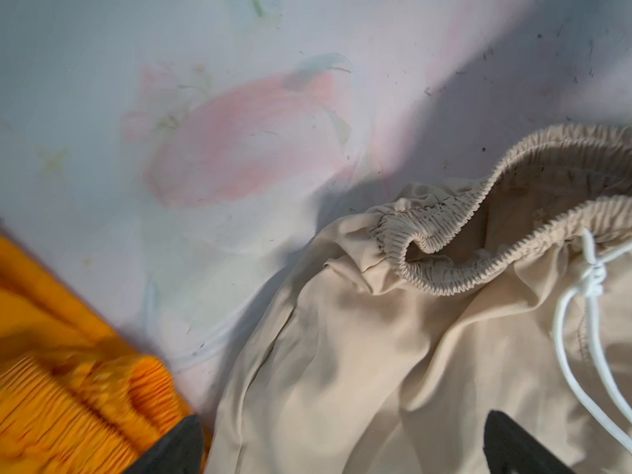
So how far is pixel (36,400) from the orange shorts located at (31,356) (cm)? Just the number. 2.9
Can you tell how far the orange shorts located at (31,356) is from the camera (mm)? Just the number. 215
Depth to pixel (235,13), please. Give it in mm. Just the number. 243
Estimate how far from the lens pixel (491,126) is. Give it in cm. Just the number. 23.4
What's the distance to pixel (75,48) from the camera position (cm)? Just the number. 24.7
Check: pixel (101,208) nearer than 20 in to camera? Yes.
